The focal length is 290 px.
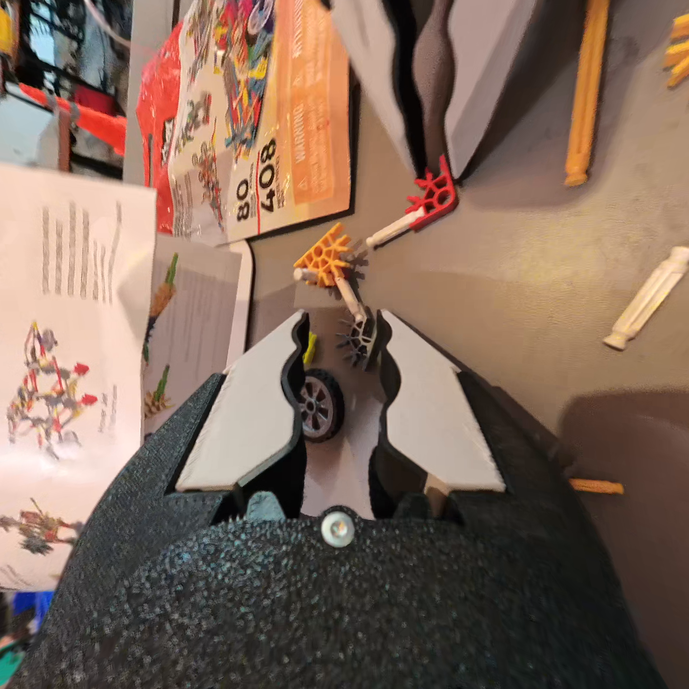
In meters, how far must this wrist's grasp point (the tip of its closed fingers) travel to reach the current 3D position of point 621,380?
0.111

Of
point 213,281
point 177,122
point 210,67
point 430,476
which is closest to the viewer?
point 430,476

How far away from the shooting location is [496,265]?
121 mm

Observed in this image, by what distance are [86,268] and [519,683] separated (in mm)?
132

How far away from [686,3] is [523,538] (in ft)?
0.523

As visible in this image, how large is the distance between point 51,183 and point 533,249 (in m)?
0.163

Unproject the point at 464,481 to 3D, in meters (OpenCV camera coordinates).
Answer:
(0.026, 0.030, 0.063)

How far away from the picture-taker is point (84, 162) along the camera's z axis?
1393 millimetres

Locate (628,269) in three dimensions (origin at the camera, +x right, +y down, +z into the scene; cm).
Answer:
(9.5, -2.5, 9.6)

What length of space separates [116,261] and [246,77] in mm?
226

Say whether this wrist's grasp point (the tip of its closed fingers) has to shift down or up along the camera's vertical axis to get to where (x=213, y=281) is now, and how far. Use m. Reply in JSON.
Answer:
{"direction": "up", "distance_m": 0.020}

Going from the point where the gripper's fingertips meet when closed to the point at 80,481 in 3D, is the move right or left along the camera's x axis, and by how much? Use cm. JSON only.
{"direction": "left", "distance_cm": 9.2}

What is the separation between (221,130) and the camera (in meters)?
0.246

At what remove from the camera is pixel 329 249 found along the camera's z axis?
156mm

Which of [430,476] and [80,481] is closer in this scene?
[430,476]

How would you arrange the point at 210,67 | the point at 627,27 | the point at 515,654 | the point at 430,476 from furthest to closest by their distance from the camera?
the point at 210,67 → the point at 627,27 → the point at 430,476 → the point at 515,654

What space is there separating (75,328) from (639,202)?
0.613 feet

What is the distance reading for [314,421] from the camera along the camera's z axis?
18.4cm

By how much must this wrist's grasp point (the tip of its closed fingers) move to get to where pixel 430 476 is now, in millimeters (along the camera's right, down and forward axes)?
(19, 45, -88)

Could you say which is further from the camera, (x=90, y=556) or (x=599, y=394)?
(x=599, y=394)

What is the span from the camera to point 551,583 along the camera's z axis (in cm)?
4.7

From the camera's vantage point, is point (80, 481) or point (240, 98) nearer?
point (80, 481)

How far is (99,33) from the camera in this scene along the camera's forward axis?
3066 millimetres

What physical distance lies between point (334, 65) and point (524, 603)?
0.741 ft

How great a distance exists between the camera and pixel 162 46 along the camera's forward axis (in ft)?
1.112

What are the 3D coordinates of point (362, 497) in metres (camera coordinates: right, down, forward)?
(0.010, 0.088, 0.166)

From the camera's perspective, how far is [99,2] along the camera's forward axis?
259.3 cm
